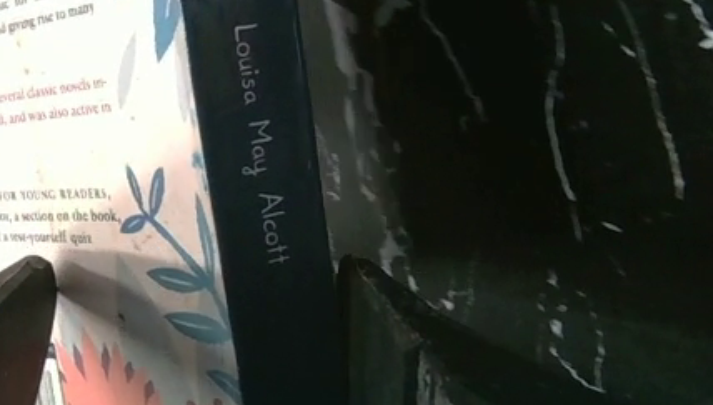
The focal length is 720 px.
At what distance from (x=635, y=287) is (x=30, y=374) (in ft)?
0.421

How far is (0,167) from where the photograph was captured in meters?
0.141

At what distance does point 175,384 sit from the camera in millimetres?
130

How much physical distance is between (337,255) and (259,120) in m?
0.175

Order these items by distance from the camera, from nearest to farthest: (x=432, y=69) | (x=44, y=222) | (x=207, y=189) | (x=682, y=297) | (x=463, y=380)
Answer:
(x=463, y=380) < (x=207, y=189) < (x=44, y=222) < (x=682, y=297) < (x=432, y=69)

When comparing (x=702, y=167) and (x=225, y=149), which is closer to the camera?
(x=225, y=149)

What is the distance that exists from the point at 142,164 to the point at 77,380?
0.175 ft

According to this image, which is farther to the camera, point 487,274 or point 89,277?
point 487,274

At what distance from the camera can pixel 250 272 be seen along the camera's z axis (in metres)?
0.122

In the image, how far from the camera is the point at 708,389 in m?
0.162

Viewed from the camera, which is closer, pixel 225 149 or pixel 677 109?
pixel 225 149

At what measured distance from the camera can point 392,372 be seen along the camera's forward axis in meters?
0.100

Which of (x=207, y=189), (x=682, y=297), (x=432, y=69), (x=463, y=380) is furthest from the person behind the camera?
(x=432, y=69)

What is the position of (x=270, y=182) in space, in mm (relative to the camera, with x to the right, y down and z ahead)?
(-15, -3, 123)

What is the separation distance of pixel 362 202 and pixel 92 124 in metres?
0.146

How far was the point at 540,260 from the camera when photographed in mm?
193

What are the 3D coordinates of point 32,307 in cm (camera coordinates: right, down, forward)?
(-5.8, 1.9, 12.3)

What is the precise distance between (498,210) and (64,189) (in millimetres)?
116

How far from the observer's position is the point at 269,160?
0.122 metres

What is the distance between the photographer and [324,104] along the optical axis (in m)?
0.266

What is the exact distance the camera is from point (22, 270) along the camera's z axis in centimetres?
12.3

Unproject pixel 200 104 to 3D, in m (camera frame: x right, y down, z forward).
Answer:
(-0.025, -0.016, 0.115)

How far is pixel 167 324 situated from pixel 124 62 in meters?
0.047
